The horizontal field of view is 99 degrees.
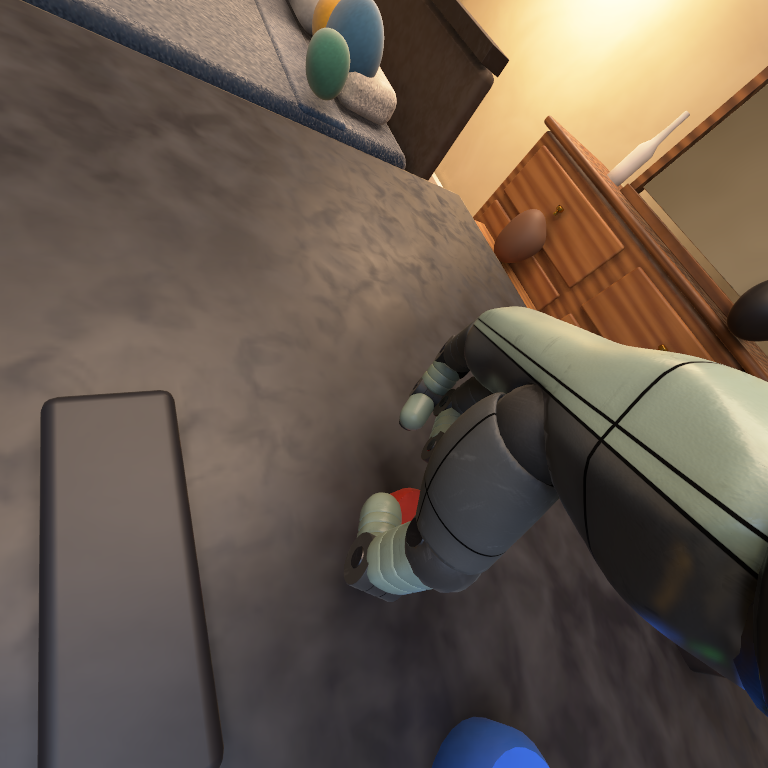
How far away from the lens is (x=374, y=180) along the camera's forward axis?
17.53 inches

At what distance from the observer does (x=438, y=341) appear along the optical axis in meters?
0.344

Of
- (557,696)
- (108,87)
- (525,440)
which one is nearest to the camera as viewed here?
(525,440)

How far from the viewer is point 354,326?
28.7cm

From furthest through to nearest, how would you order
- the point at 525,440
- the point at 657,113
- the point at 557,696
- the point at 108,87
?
the point at 657,113 > the point at 108,87 > the point at 557,696 > the point at 525,440

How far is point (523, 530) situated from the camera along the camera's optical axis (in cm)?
9.5

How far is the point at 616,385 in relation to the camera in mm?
70

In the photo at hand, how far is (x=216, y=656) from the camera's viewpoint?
0.142m

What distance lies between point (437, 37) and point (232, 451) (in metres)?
1.966

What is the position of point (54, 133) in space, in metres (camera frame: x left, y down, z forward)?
(0.223, -0.170, 0.222)

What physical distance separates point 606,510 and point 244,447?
178 millimetres

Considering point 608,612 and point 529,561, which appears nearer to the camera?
point 529,561

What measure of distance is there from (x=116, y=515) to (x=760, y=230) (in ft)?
4.833

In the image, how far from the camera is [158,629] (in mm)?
127

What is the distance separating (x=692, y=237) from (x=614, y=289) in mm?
235

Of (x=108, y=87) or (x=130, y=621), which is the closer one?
(x=130, y=621)

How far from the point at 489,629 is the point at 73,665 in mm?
215

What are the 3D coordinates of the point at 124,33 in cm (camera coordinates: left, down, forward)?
(70.2, -94.8, 88.8)

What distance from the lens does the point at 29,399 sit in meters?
0.150

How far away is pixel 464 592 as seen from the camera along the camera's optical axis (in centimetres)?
22.0

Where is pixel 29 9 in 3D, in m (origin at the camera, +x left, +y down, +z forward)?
(0.285, -0.301, 0.264)

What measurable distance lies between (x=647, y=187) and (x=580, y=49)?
133.8cm

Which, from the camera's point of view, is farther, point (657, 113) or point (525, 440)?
point (657, 113)
